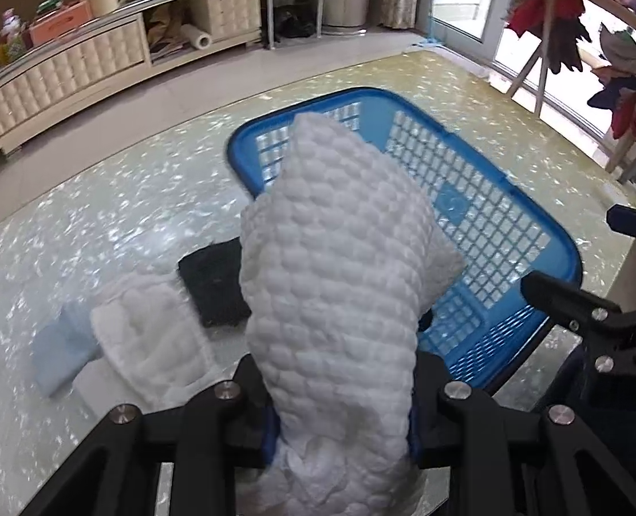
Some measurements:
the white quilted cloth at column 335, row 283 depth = 7.9 centimetres.
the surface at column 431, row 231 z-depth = 9.9 centimetres.
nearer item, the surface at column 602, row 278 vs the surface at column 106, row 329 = The surface at column 106, row 329.
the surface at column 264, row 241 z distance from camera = 8.2 centimetres.
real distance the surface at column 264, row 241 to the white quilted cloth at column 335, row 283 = 1.9 centimetres.
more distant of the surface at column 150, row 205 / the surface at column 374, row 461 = The surface at column 150, row 205.
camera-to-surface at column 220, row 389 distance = 8.1 centimetres.
